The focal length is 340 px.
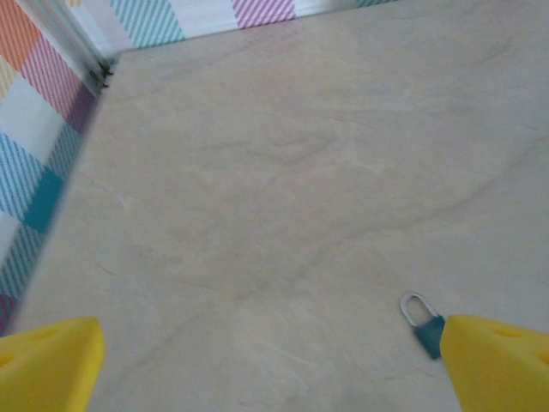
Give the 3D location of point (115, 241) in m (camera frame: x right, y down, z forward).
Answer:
(-0.165, 0.037, 0.358)

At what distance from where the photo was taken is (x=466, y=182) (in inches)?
12.24

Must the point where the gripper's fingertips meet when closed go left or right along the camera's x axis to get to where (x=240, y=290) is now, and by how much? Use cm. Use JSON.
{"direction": "left", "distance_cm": 2.7}

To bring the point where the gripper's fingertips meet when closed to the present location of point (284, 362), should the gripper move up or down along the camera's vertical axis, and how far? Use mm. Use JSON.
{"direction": "down", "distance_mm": 88}

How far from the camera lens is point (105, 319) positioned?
31.5 cm

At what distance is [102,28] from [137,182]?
0.975 ft

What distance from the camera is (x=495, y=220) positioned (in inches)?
11.33

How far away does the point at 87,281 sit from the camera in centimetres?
34.0

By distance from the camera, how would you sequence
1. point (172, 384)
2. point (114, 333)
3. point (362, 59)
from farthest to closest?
point (362, 59) → point (114, 333) → point (172, 384)

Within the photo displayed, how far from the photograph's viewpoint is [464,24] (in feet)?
1.37

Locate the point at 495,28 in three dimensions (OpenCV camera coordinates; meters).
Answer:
(0.272, -0.215, 0.402)

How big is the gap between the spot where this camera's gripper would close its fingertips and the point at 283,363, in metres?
0.19

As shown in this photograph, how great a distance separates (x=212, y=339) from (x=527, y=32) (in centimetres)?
48.3

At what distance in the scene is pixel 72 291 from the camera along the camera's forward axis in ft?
1.11

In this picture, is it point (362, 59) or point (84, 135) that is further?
point (84, 135)

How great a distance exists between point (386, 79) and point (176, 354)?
37.0 centimetres

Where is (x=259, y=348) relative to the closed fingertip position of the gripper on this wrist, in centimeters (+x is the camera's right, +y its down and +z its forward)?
(-0.9, 8.1, 18.2)

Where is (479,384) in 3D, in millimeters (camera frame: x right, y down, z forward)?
(50, 42, 78)

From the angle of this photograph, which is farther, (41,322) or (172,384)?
(41,322)

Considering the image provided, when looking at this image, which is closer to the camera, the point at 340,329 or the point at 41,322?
the point at 340,329

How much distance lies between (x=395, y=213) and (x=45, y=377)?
11.45 inches

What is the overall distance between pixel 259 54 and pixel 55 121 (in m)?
0.31

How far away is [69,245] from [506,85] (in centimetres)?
50.6

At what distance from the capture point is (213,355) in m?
0.28

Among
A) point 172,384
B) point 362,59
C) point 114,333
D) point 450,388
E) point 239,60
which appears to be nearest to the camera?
point 450,388

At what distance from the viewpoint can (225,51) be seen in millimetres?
490

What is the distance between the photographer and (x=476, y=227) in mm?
288
